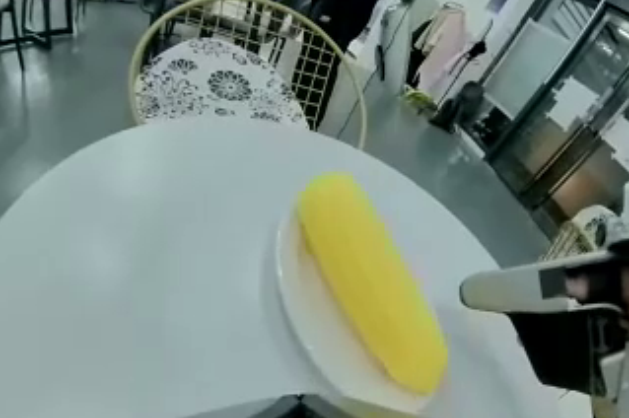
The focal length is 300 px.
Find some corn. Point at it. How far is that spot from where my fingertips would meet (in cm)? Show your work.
Where the fingertips would meet: at (313, 389), depth ≈ 11.0 cm
Corn: at (353, 249), depth ≈ 18.3 cm
Ahead = object depth − fingertip depth = 18.3 − 11.0 = 7.3 cm
Right of the fingertips ≈ 3.0 cm
Down from the fingertips ≈ -5.5 cm
Distance = √(ahead² + right² + down²) = √(7.3² + 3.0² + (-5.5)²) = 9.6 cm
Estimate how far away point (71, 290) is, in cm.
14.2
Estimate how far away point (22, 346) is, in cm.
11.4
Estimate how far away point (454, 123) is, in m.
3.75
